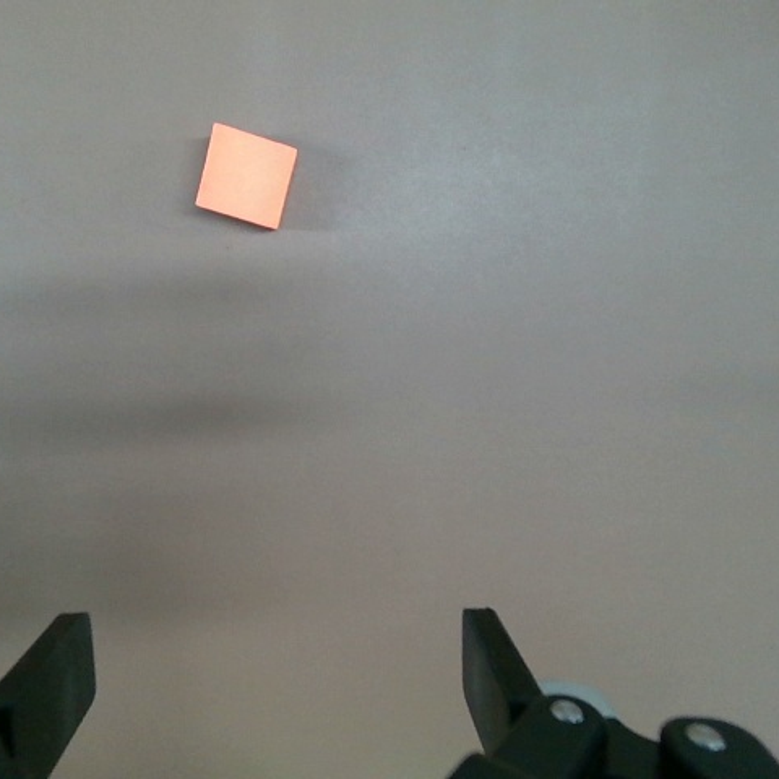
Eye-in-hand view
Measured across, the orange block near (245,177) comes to 6 centimeters.
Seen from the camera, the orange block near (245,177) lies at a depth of 45 centimeters.
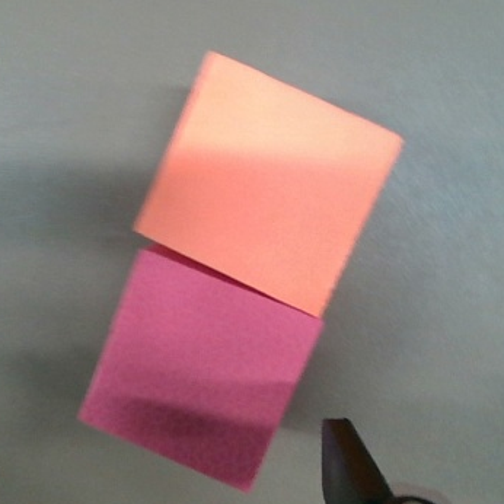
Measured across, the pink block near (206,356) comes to 6 centimeters.
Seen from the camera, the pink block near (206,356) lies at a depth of 17 centimeters.
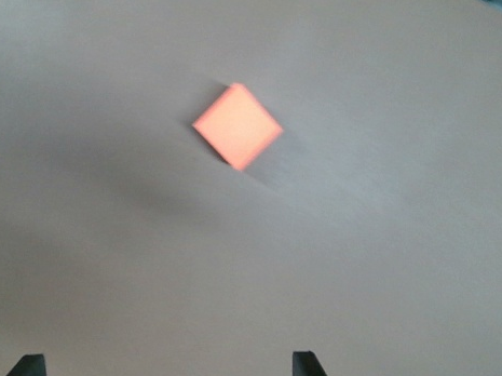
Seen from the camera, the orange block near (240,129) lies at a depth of 41 centimeters.
